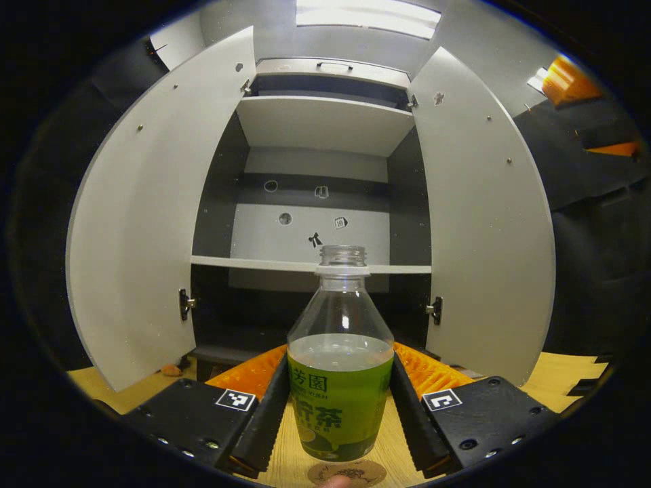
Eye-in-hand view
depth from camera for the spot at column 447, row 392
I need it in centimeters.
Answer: 6 centimeters.
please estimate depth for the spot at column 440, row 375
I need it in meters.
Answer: 0.08 meters.
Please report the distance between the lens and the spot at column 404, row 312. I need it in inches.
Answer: 19 inches.
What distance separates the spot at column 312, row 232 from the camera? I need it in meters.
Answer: 0.63 meters.
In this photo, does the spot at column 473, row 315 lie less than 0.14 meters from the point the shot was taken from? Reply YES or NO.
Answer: NO.
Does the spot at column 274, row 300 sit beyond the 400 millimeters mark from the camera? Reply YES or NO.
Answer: YES.
